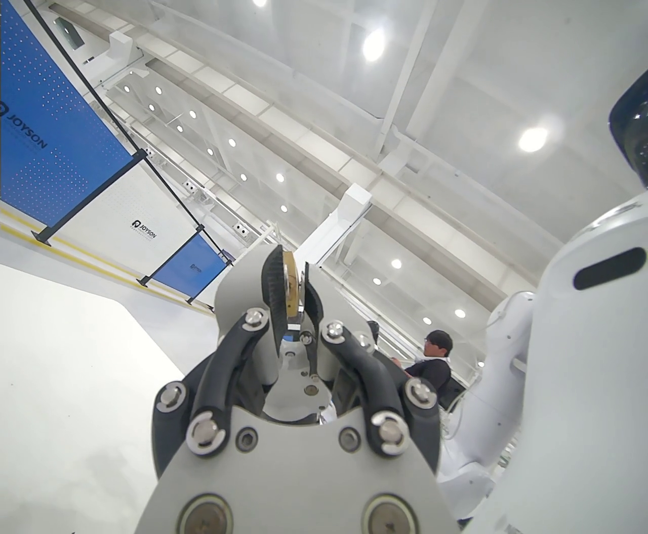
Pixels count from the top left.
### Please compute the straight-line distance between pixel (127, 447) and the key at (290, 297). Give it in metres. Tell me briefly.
About 0.37 meters.

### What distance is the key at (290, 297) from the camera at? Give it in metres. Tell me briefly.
It's roughly 0.14 meters from the lens.

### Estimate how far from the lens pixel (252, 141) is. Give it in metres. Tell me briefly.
I'd estimate 5.95 meters.

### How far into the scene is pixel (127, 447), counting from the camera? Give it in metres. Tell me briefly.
The depth is 0.31 meters.

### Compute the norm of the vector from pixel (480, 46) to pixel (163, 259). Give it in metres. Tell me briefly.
They're about 4.83 meters apart.

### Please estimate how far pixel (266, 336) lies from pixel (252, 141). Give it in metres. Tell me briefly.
Straight line: 6.81 meters.

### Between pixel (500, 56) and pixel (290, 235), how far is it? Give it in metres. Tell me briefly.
My estimate is 5.64 meters.

